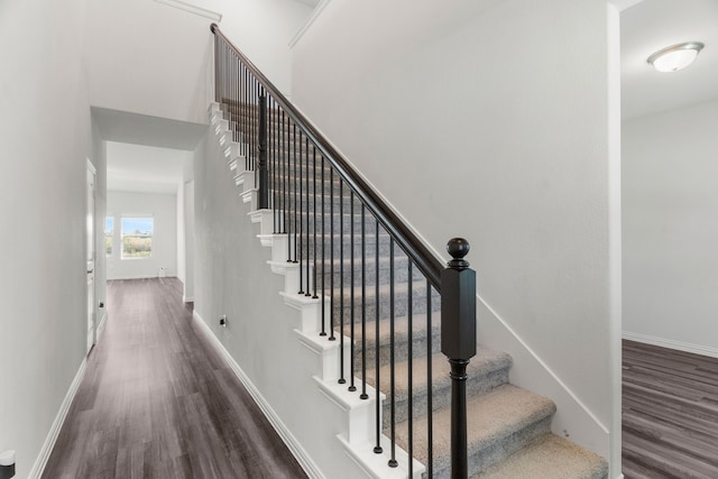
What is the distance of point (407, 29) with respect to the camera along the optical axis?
2.87 m

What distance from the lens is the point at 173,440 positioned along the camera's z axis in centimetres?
213

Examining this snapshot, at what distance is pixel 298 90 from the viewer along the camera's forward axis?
15.8 ft

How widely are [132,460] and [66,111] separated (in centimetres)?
238

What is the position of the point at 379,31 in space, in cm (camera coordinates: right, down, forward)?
(20, -197, 322)

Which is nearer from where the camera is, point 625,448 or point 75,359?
point 625,448

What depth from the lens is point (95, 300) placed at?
4.06m

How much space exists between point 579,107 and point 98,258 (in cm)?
523

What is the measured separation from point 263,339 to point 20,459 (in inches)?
51.1

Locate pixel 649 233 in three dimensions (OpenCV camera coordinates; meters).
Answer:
(3.47, -0.07, 4.07)

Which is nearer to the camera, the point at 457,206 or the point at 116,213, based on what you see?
the point at 457,206

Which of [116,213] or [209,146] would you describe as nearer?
[209,146]

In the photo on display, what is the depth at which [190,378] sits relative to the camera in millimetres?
3057

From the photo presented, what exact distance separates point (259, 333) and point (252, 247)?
66 centimetres

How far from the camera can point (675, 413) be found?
7.98ft

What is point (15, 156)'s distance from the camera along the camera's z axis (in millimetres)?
1473

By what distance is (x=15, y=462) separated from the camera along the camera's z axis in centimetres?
134

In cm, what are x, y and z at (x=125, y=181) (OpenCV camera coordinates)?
(-614, -153, 892)

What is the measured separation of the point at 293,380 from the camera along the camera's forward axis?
203 centimetres

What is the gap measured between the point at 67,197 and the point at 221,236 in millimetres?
1347

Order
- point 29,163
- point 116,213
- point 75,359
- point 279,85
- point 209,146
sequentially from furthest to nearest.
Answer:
1. point 116,213
2. point 279,85
3. point 209,146
4. point 75,359
5. point 29,163

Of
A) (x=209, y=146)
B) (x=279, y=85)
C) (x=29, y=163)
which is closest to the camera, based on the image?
(x=29, y=163)

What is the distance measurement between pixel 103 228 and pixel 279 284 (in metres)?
4.15
